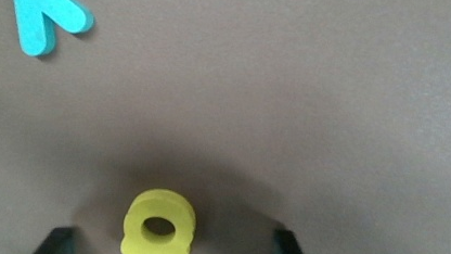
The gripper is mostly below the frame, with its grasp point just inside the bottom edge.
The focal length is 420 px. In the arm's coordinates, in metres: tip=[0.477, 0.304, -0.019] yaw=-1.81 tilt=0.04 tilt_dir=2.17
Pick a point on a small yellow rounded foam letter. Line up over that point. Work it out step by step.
Small yellow rounded foam letter: at (158, 227)
Spot straight below the gripper: (176, 246)
Offset right in the picture ≈ -0.005 m
Offset up in the picture ≈ 0.013 m
Picture right, in the arm's axes = (cos(yaw), sin(yaw)) = (cos(-1.81), sin(-1.81)) = (-0.237, -0.972)
Picture up, in the arm's axes = (-sin(yaw), cos(yaw)) = (0.972, -0.237)
Move = offset right × picture right + offset up × picture up = -0.005 × (-0.237, -0.972) + 0.013 × (0.972, -0.237) = (0.014, 0.002) m
Target = tip + move = (0.477, 0.304) + (0.014, 0.002) = (0.491, 0.306) m
Distance to move = √(0.014² + 0.002²) = 0.014 m
Lined up before moving (within 0.02 m)? 0.014 < 0.02, so yes
